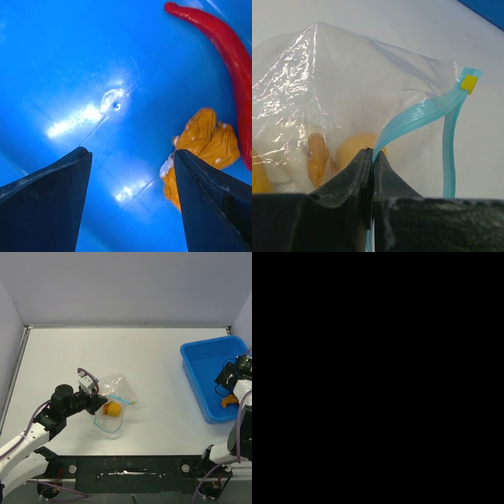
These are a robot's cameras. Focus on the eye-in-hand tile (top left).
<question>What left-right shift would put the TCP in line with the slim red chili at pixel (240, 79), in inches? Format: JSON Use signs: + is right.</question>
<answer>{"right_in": 3.3}</answer>
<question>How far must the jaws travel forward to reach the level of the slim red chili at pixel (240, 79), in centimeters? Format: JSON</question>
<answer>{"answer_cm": 6.0}</answer>
